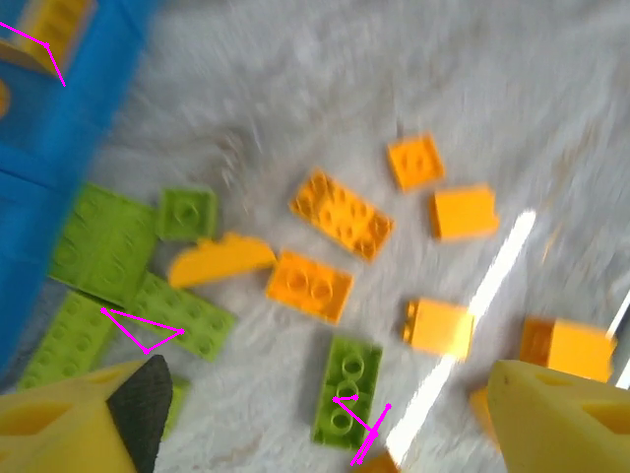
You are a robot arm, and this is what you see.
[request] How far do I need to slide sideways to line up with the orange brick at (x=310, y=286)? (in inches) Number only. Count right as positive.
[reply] -0.3
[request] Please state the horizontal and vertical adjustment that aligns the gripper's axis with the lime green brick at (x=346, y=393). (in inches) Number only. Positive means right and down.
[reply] [0.5, 4.5]
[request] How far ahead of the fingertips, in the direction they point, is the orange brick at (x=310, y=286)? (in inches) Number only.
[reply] 5.3
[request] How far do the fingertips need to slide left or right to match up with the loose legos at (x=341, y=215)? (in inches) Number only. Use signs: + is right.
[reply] 0.4
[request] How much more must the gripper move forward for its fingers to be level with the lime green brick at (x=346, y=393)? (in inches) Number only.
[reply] 4.0
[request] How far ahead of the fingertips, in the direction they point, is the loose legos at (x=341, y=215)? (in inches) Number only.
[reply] 6.3
